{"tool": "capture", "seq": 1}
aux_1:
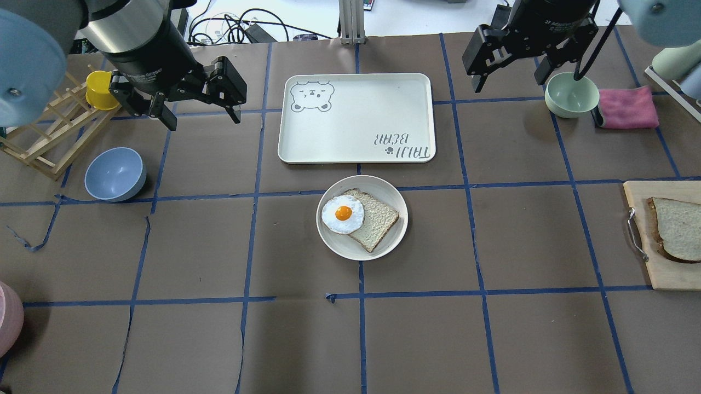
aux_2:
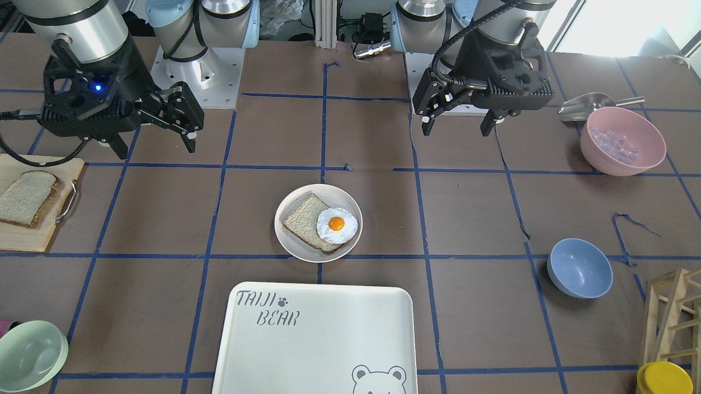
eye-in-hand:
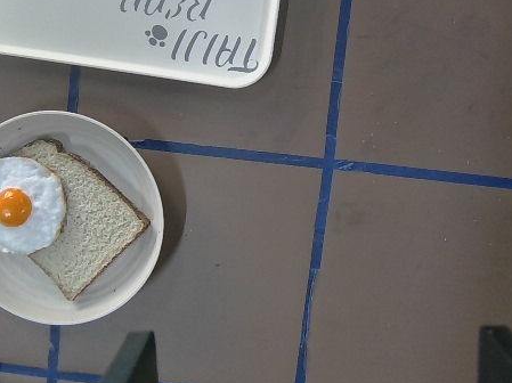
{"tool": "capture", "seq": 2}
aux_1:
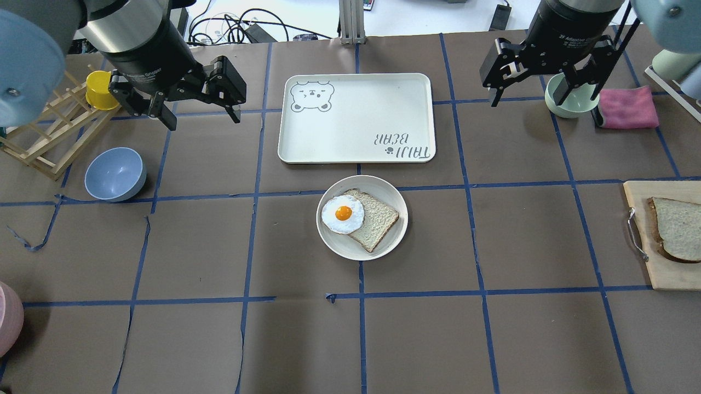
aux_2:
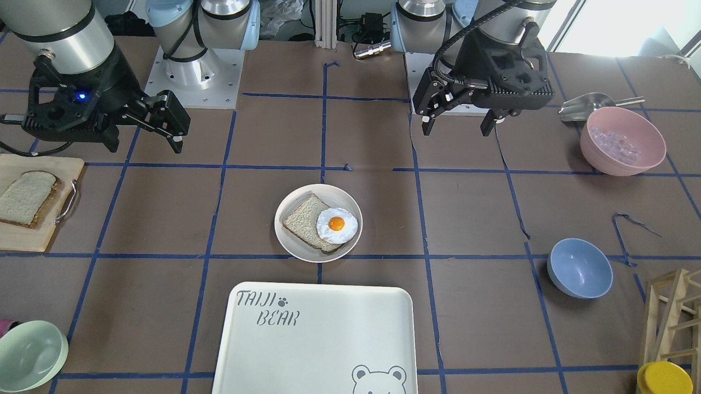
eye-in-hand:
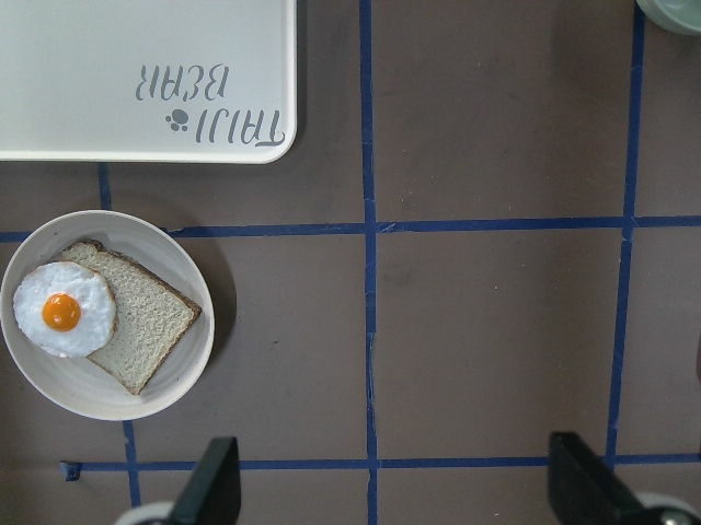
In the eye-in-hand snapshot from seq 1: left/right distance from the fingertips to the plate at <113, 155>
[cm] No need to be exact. 16 centimeters left.
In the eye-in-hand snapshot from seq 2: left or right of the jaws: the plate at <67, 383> Left.
